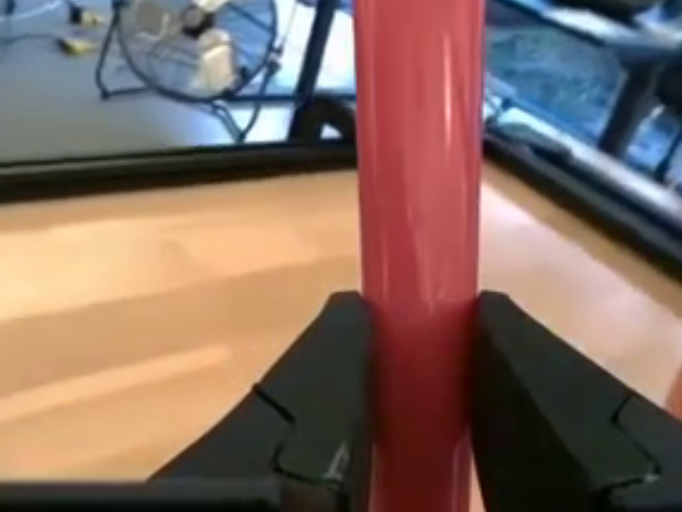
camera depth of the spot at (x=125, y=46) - 109.9 in
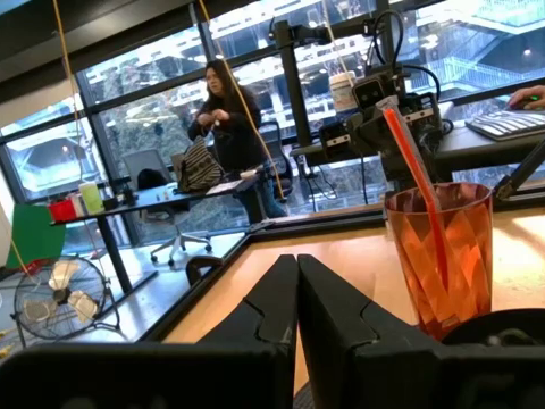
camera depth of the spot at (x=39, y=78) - 147.7 in
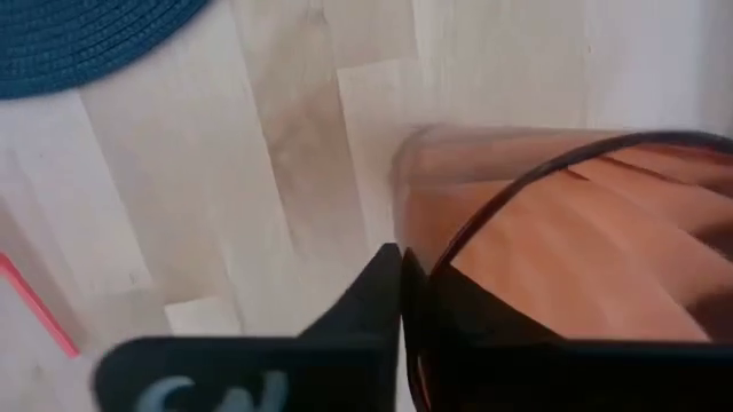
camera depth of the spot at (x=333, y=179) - 8.4 in
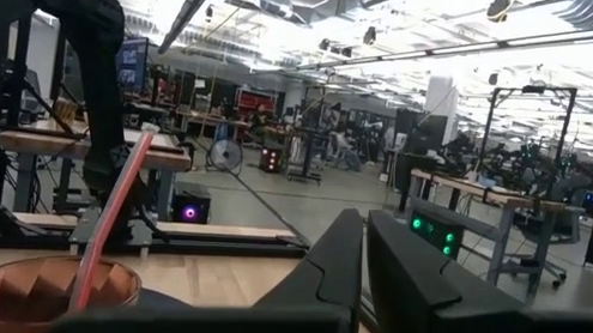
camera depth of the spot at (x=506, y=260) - 130.2 in
